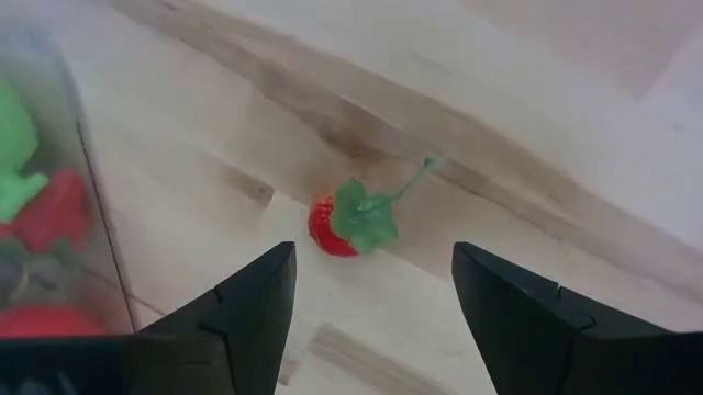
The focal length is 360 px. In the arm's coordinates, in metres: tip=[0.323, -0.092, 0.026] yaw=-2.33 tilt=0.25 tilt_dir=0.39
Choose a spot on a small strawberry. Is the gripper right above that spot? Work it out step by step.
Small strawberry: at (349, 219)
Spot straight below the gripper: (396, 223)
Offset right in the image ~ -0.017 m
Offset up in the image ~ 0.002 m
Image right, in the arm's axes = (cos(yaw), sin(yaw)) = (cos(-2.33), sin(-2.33)) = (-0.688, -0.725)
Image up, in the arm's axes = (-sin(yaw), cos(yaw)) = (0.725, -0.688)
Move = offset right * image right + offset up * image up = -0.017 * (-0.688, -0.725) + 0.002 * (0.725, -0.688) = (0.013, 0.011) m
Target = tip + move = (0.323, -0.092) + (0.013, 0.011) = (0.336, -0.081) m
Distance to move = sqrt(0.013**2 + 0.011**2) = 0.017 m
Lined up (within 0.02 m)? 0.017 < 0.02, so yes
